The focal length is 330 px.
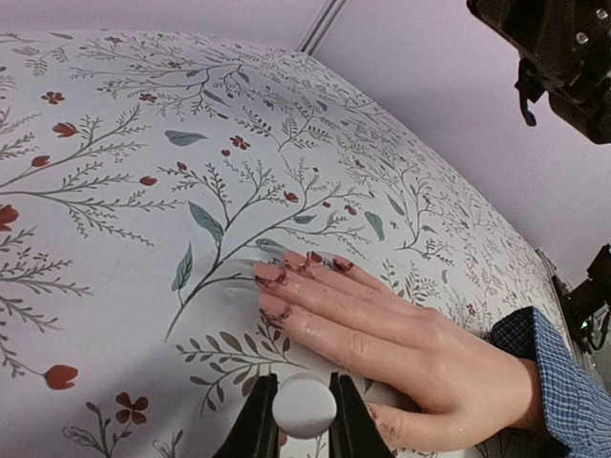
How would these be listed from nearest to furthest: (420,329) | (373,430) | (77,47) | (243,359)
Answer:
(373,430) → (243,359) → (420,329) → (77,47)

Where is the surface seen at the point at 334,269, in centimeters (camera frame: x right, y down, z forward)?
(1.9, 2.7, 19.1)

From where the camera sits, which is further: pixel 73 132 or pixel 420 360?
pixel 73 132

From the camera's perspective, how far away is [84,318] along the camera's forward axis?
0.097m

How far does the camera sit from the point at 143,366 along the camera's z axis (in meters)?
0.098

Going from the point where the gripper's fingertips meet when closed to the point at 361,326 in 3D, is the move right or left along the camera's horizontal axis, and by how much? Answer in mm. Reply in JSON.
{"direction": "right", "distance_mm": 26}

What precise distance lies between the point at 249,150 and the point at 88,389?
193 millimetres

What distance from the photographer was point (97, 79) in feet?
0.651

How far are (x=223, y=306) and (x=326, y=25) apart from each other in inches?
29.03

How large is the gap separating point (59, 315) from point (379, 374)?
130 mm

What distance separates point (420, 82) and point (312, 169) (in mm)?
521

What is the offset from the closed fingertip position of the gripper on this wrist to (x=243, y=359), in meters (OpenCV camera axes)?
(-0.024, 0.002, 0.029)

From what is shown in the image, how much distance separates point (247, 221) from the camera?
0.182 metres

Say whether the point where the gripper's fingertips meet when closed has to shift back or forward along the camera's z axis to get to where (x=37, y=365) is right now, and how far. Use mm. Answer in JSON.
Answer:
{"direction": "back", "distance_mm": 18}

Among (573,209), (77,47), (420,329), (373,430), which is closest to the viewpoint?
(373,430)

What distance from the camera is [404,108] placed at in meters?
0.677

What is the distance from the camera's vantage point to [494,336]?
218mm

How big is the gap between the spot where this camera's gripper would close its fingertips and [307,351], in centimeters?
4.8

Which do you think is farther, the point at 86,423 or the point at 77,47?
the point at 77,47

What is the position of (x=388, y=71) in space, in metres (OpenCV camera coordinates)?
(0.192, -0.347, 0.662)

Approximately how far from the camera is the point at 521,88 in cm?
21.5

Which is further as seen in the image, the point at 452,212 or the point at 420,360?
the point at 452,212

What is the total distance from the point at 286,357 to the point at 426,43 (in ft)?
2.320

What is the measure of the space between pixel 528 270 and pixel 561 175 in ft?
0.946

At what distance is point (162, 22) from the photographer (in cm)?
35.5

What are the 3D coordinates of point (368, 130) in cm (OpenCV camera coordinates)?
(9.6, -13.7, 45.1)

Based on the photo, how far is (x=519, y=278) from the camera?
0.394m
